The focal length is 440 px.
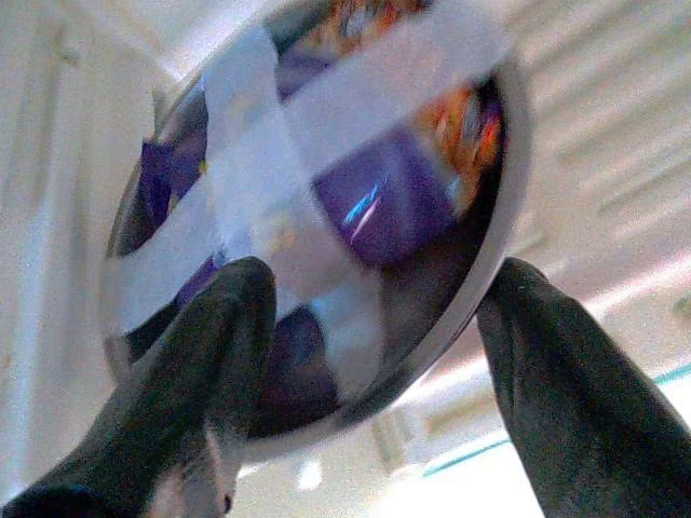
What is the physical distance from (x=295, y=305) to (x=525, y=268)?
0.067 metres

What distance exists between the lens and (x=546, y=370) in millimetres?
68

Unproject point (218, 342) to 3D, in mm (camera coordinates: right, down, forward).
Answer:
(-19, 13, 66)

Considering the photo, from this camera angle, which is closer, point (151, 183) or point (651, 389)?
point (651, 389)

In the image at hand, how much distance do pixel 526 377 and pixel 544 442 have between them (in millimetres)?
11

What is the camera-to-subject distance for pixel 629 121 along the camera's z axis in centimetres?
23.8

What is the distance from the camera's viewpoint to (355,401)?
0.329ft

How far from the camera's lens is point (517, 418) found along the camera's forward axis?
7.8 cm

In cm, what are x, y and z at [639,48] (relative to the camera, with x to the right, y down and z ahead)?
(16.8, -11.8, 24.6)

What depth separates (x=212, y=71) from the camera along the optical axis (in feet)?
0.613

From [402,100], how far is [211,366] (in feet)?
0.284

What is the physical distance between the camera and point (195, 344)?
0.065m

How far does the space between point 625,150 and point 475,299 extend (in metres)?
0.205

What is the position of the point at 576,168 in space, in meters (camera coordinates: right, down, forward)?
(0.131, -0.048, 0.245)

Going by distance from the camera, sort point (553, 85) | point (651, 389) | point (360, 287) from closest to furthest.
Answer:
point (651, 389), point (360, 287), point (553, 85)

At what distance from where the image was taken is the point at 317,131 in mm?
125

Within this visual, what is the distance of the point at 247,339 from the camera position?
0.257 ft

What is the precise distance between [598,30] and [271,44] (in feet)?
0.688

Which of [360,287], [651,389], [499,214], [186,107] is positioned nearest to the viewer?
[651,389]

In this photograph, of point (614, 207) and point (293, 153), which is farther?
point (614, 207)

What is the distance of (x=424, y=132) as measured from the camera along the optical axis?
11.5cm

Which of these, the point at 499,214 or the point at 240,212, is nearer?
the point at 499,214

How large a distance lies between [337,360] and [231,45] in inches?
5.76
